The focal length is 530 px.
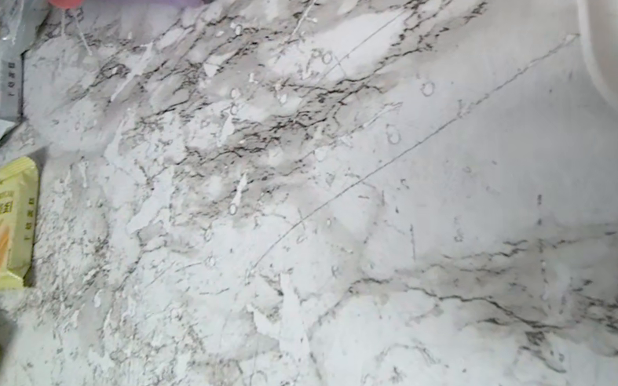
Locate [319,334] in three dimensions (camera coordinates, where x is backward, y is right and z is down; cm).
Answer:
(-22.4, 0.5, 5.3)

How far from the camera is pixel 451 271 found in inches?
7.49

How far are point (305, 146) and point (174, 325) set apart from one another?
0.114 meters

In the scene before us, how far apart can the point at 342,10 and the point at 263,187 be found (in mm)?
86

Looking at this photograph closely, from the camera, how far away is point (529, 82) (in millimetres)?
179

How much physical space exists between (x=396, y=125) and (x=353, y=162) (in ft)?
0.080

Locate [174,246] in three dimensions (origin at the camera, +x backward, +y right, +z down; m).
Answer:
(-0.290, -0.071, 0.025)

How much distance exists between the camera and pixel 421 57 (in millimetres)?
207

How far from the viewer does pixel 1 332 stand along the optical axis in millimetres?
398

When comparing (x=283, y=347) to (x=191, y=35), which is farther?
(x=191, y=35)

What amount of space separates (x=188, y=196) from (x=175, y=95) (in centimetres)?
5.9

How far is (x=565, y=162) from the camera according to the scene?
0.169 meters

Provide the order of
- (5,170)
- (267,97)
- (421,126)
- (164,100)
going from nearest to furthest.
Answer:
(421,126) → (267,97) → (164,100) → (5,170)

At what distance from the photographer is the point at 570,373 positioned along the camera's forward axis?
16.3 cm

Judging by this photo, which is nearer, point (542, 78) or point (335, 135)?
point (542, 78)

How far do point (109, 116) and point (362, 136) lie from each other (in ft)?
0.661

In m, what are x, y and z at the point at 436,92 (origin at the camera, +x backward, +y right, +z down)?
(-0.201, 0.050, -0.037)

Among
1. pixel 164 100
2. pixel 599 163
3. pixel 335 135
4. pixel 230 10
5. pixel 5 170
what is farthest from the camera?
pixel 5 170

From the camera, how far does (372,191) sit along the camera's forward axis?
0.707 feet

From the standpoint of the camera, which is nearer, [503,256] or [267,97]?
[503,256]

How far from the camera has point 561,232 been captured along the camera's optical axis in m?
0.168

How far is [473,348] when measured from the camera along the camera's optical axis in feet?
0.601

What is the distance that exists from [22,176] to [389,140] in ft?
0.950
